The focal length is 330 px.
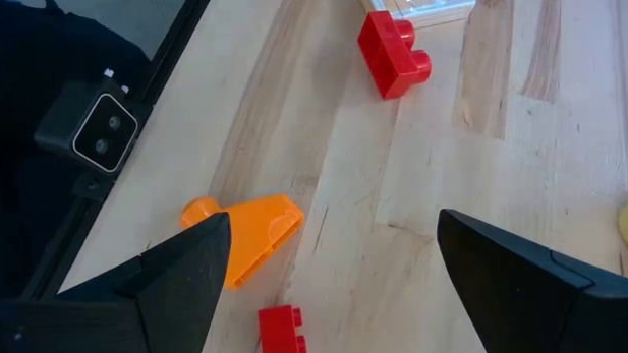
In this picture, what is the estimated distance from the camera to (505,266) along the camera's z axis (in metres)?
0.076

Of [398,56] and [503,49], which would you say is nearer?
[398,56]

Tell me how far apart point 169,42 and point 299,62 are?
4.51 inches

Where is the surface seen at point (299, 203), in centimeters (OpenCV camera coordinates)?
(-1.0, 2.0, 24.0)

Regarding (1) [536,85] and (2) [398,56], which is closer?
(2) [398,56]

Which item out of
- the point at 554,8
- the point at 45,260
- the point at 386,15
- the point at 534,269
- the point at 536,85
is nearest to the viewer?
the point at 534,269

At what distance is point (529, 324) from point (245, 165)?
0.678 ft

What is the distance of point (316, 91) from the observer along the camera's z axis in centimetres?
27.3

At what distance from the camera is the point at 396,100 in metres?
0.274

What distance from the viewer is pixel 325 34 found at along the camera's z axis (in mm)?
294

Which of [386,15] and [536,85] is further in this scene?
[536,85]

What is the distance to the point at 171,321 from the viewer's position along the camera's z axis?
0.069 m

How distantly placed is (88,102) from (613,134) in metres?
0.391

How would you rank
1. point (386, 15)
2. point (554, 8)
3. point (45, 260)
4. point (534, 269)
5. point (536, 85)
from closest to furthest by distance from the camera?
1. point (534, 269)
2. point (45, 260)
3. point (386, 15)
4. point (536, 85)
5. point (554, 8)

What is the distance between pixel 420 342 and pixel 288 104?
0.640 ft

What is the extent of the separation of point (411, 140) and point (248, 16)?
0.183m

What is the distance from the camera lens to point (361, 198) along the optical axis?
243mm

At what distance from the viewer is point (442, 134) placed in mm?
264

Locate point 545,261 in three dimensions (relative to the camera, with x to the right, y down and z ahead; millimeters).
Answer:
(49, 18, 70)

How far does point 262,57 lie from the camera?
282 millimetres

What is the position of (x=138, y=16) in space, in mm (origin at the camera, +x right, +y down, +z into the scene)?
(-157, -144, 293)

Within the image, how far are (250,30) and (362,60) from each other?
10.3 cm

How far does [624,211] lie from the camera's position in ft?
0.810
